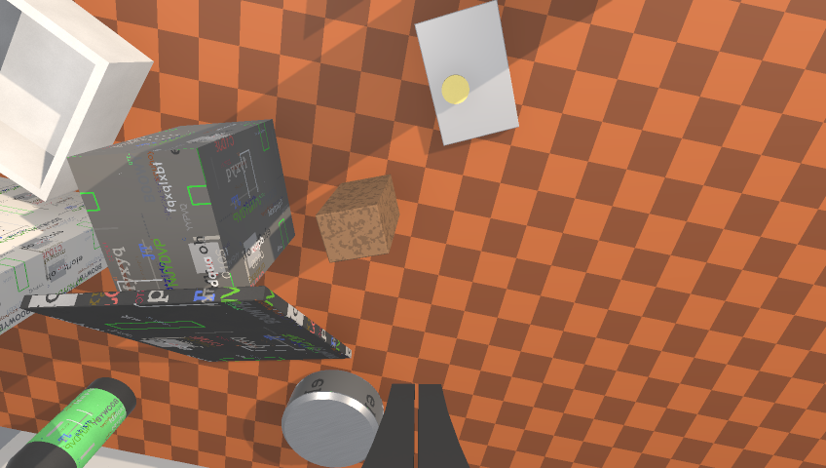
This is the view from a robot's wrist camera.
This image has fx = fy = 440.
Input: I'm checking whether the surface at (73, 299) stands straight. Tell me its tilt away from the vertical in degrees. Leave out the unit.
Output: 43
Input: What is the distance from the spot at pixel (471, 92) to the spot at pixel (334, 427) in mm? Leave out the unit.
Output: 287
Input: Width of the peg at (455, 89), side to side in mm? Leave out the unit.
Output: 17
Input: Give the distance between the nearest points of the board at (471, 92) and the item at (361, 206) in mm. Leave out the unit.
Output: 44
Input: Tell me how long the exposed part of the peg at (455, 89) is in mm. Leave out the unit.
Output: 8
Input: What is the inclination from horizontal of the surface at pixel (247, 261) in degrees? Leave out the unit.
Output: 90
